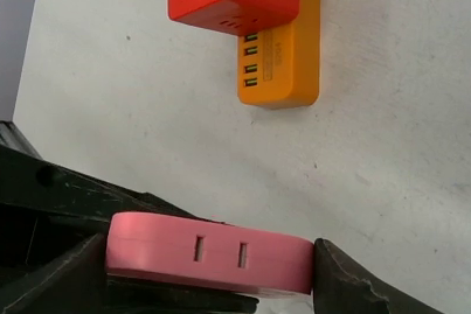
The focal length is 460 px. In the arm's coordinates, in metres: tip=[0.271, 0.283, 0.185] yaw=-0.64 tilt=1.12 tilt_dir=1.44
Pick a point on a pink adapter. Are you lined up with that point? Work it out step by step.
Pink adapter: at (161, 248)
Spot straight below the gripper: (211, 246)
Gap right in the image ~ 0.007 m, after correcting for the viewing angle (in raw pixels, the point is left of the landing spot)
Gap up in the image ~ 0.001 m
Image right, in the arm's axes = (cos(yaw), sin(yaw)) = (cos(-0.64), sin(-0.64)) = (0.802, -0.597)
Image up, in the arm's axes = (-sin(yaw), cos(yaw)) = (0.597, 0.802)
Move = gap right * image right + gap up * image up = 0.007 * (0.802, -0.597) + 0.001 * (0.597, 0.802) = (0.006, -0.003) m
Goal = tip + move = (0.271, 0.283) + (0.006, -0.003) = (0.277, 0.280) m
Length of the move = sqrt(0.006**2 + (-0.003)**2) = 0.007 m
Lined up (within 0.02 m)? 0.007 < 0.02, so yes
